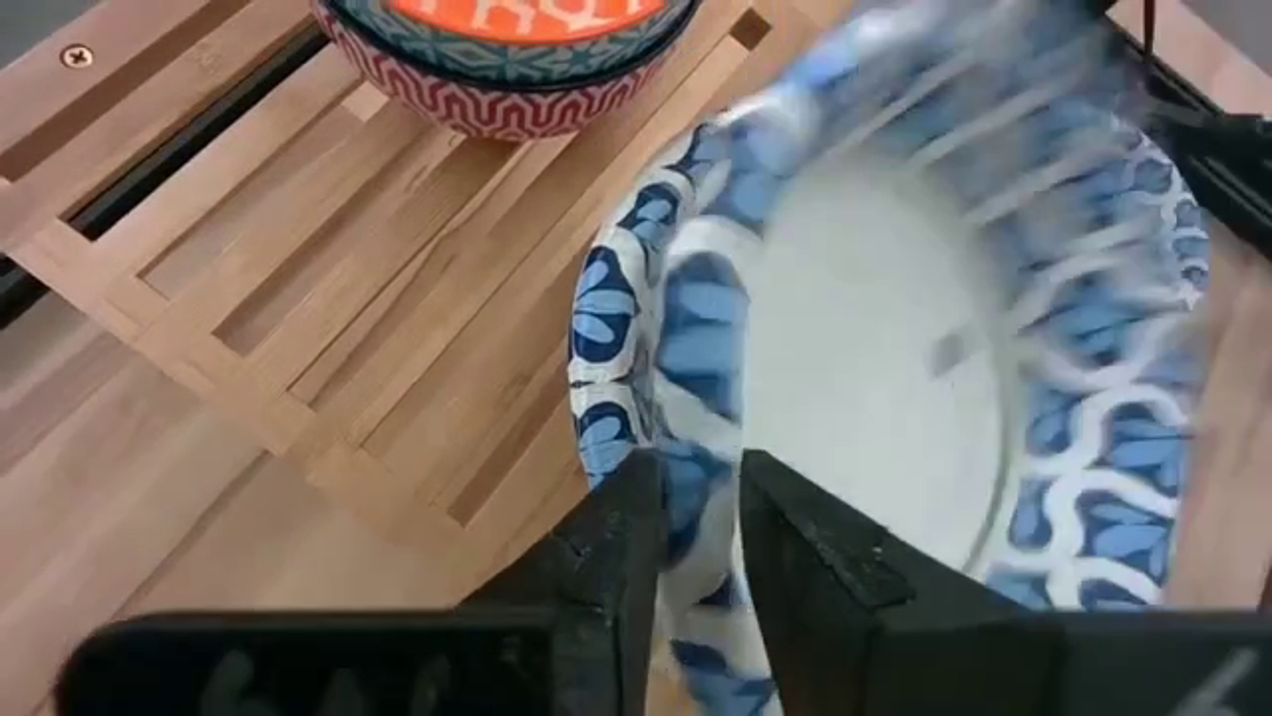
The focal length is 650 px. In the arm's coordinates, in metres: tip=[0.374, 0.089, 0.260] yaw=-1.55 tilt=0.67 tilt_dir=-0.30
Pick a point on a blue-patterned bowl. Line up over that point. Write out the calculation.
Blue-patterned bowl: pixel (1080, 508)
Going straight down, the gripper lands at: (701, 476)
Offset right in the picture ≈ 0.133 m
Offset up in the picture ≈ -0.001 m
Picture right, in the arm's axes = (cos(yaw), sin(yaw)) = (cos(-1.55), sin(-1.55)) = (0.021, -1.000)
Picture up, in the arm's axes = (-sin(yaw), cos(yaw)) = (1.000, 0.021)
Move = offset right × picture right + offset up × picture up = 0.133 × (0.021, -1.000) + (-0.001) × (1.000, 0.021) = (0.002, -0.133) m
New position = tip + move = (0.374, 0.089) + (0.002, -0.133) = (0.376, -0.044) m
Length of the move = √(0.002² + (-0.133)²) = 0.133 m
Already lined up (within 0.02 m)? 0.133 ≥ 0.02, so no
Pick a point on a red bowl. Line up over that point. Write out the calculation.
Red bowl: pixel (487, 112)
Going straight down, the gripper lands at: (701, 476)
Offset right in the picture ≈ -0.042 m
Offset up in the picture ≈ 0.100 m
Picture right, in the arm's axes = (cos(yaw), sin(yaw)) = (cos(-1.55), sin(-1.55)) = (0.021, -1.000)
Picture up, in the arm's axes = (-sin(yaw), cos(yaw)) = (1.000, 0.021)
Move = offset right × picture right + offset up × picture up = -0.042 × (0.021, -1.000) + 0.100 × (1.000, 0.021) = (0.099, 0.044) m
New position = tip + move = (0.374, 0.089) + (0.099, 0.044) = (0.473, 0.133) m
Length of the move = √(0.099² + 0.044²) = 0.108 m
Already lined up (within 0.02 m)? 0.108 ≥ 0.02, so no
